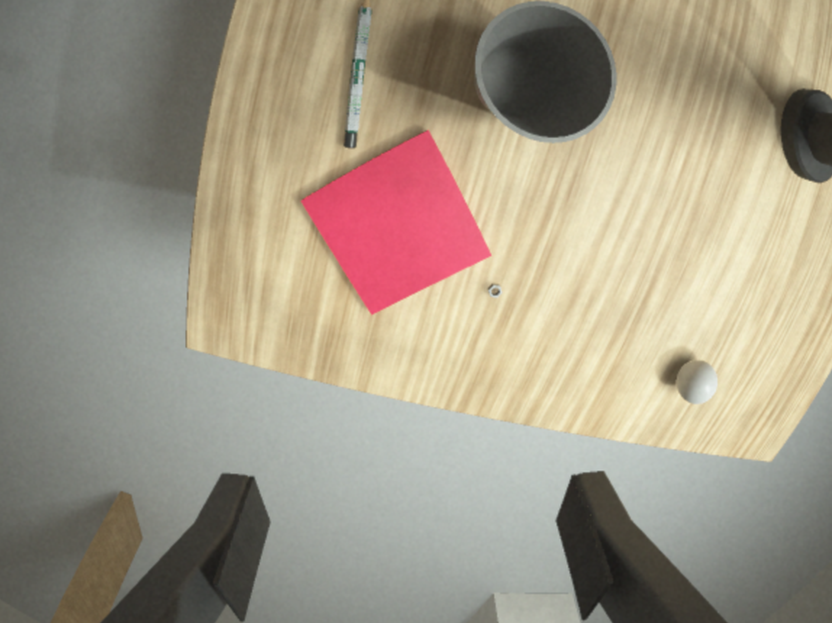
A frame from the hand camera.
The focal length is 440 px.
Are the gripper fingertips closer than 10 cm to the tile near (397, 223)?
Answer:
Nope.
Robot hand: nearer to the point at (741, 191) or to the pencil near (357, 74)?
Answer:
pencil near (357, 74)
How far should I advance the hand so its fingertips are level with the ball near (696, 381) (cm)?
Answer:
20.0
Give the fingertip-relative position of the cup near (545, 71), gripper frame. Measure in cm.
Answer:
right 9.2, up 13.1, forward 23.3
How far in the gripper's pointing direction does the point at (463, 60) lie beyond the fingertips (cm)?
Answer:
23.6
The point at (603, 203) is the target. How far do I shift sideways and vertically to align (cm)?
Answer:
right 14.7, up 3.7
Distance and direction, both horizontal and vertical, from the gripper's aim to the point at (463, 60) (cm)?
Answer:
right 3.5, up 13.5
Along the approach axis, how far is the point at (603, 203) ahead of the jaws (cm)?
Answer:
23.6
